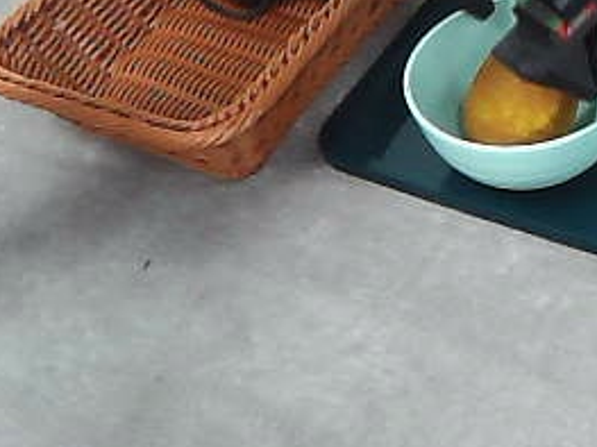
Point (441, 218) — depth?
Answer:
21.1 in
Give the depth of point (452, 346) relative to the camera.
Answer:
19.0 in
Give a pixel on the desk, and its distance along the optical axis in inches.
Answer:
(411, 380), 18.7 in
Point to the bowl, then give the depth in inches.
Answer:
(448, 82), 21.3 in
